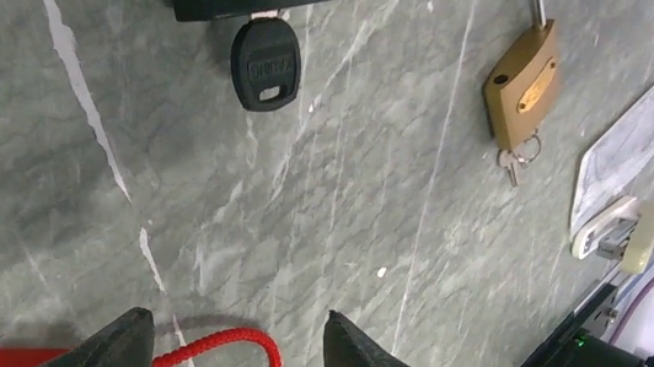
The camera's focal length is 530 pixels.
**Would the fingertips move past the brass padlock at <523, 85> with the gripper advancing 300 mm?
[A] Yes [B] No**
[A]

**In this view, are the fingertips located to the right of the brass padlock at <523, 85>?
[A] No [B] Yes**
[A]

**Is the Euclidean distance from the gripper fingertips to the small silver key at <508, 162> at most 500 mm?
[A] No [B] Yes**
[B]

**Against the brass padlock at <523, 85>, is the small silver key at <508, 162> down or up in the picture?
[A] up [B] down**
[B]

